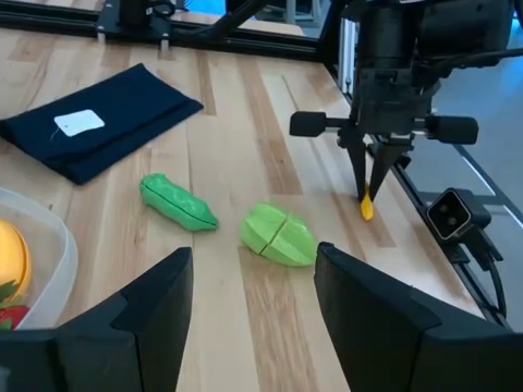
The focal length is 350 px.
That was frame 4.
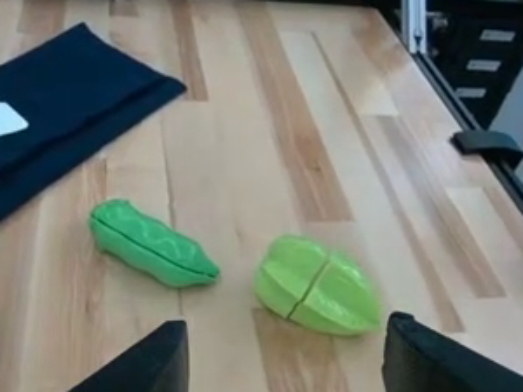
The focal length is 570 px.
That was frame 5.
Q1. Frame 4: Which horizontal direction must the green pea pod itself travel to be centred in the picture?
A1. right

